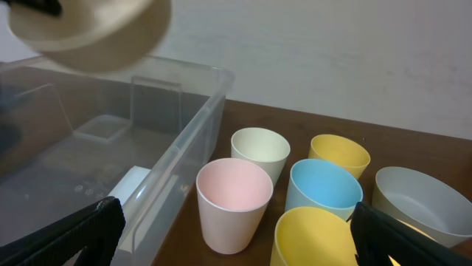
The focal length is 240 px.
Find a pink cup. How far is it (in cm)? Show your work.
Pixel: (234, 188)
Endpoints: (231, 158), (241, 250)
Size in the image = sqrt((241 - 231)^2 + (250 - 158)^2) = 93 px
Actual size ≈ 10.0 cm
Distance from the camera = focal length * actual size / size in the image = 240 * 10.0 / 93 = 25.8 cm
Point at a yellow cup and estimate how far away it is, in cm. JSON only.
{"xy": [333, 148], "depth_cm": 35.1}
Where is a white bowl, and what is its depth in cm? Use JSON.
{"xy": [411, 196], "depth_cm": 36.6}
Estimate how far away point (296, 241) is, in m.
0.23
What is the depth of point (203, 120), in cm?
24.9
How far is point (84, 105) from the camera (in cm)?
41.5
